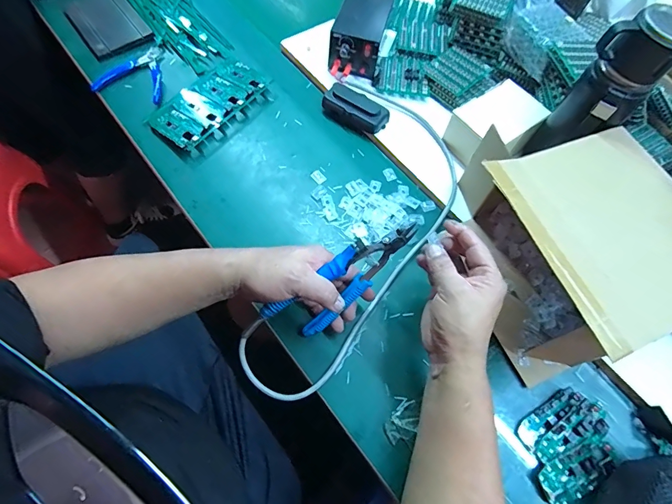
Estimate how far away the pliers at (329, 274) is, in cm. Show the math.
Opposite edges: (261, 317), (415, 222)
Real span parallel to the image plane ≈ 20.5 cm
Span in the image = √((415 − 261)² + (317 − 222)²) = 181 px
Focal length ≈ 390 px
Depth = focal length × real span / span in the image = 390 × 20.5 / 181 = 44.2 cm
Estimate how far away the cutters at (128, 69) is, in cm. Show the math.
Opposite edges: (91, 85), (162, 85)
Real span parallel to the image plane ≈ 11.8 cm
Span in the image = 162 − 91 = 71 px
Depth = focal length × real span / span in the image = 390 × 11.8 / 71 = 64.8 cm
